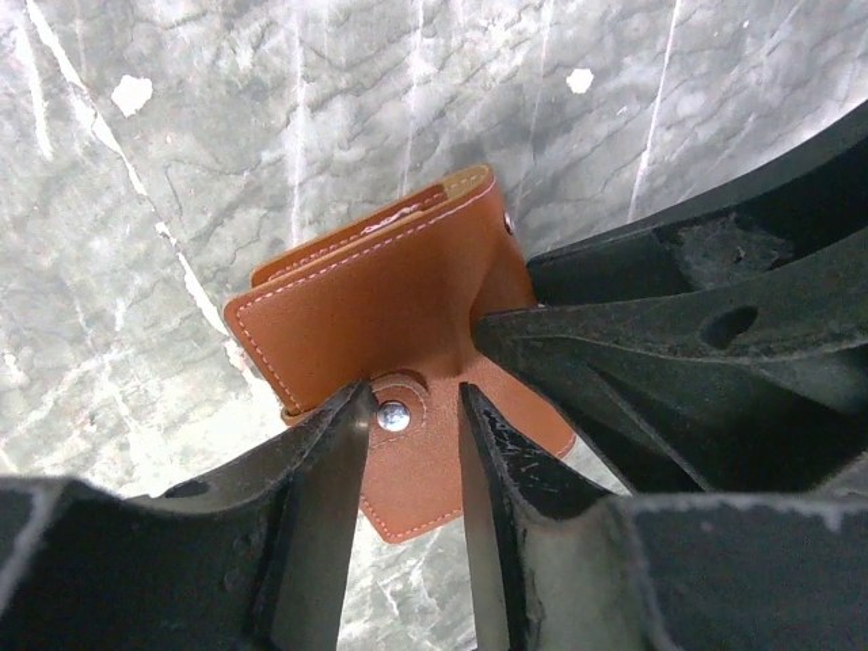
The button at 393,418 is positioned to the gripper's left.
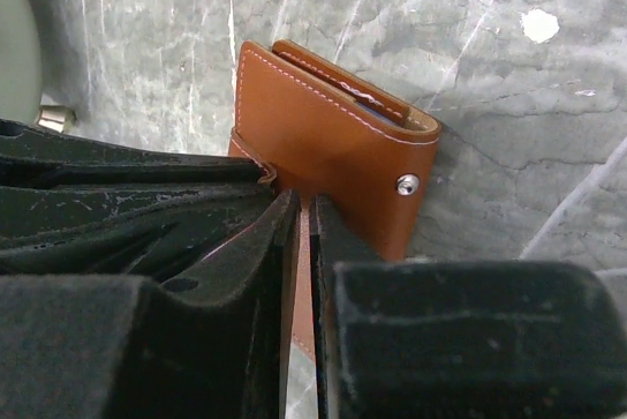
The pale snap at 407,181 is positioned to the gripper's right.
